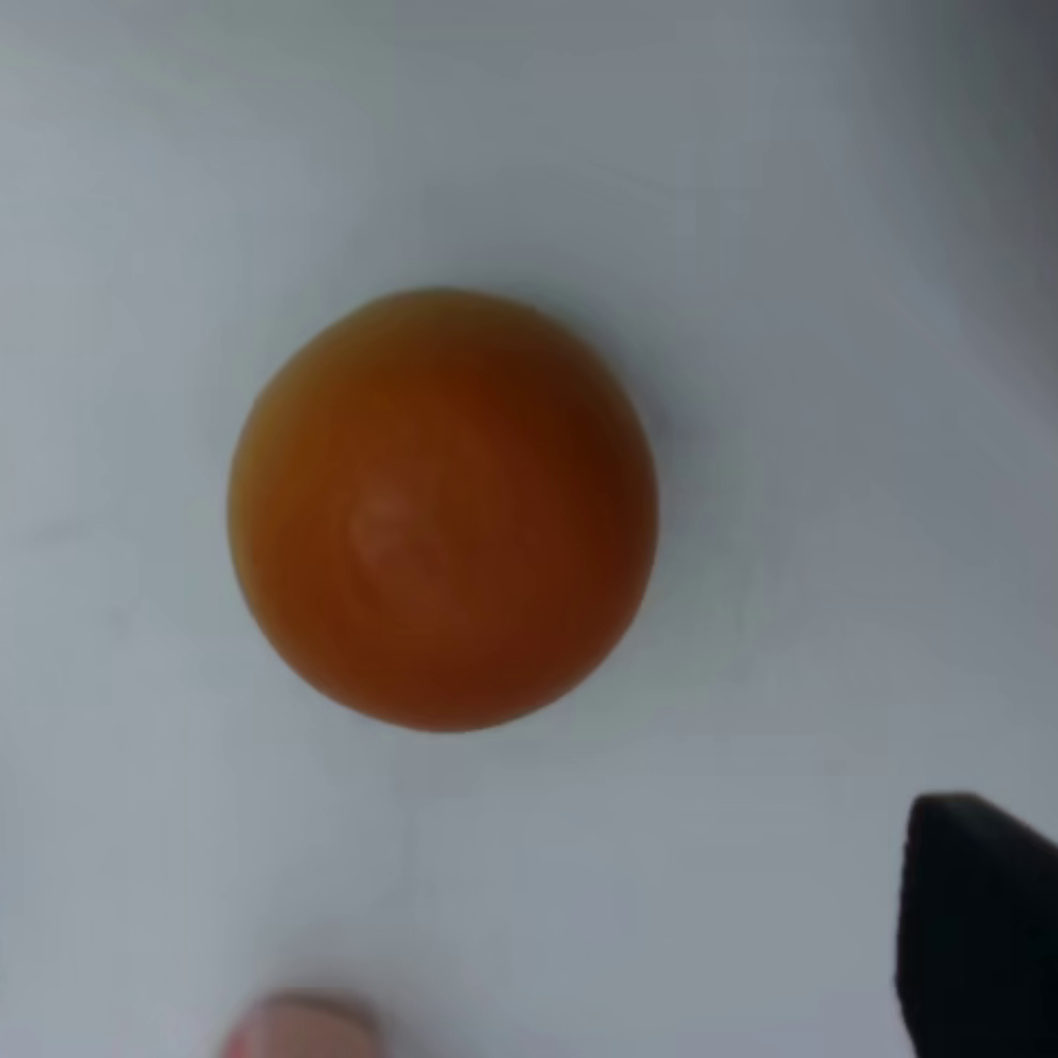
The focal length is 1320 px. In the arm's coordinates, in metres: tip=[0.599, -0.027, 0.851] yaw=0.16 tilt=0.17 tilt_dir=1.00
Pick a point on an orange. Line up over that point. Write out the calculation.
Orange: pixel (446, 505)
Where the gripper would land: (370, 631)
Error right in the picture ≈ 0.010 m
Error up in the picture ≈ 0.019 m
Picture right, in the arm's axes = (cos(yaw), sin(yaw)) = (cos(0.16), sin(0.16)) = (0.987, 0.159)
Picture up, in the arm's axes = (-sin(yaw), cos(yaw)) = (-0.159, 0.987)
Move = error right × picture right + error up × picture up = 0.010 × (0.987, 0.159) + 0.019 × (-0.159, 0.987) = (0.007, 0.020) m
New position = tip + move = (0.599, -0.027) + (0.007, 0.020) = (0.606, -0.007) m
Distance to move = √(0.007² + 0.020²) = 0.021 m
Lined up already (within 0.02 m)? 0.021 ≥ 0.02, so no
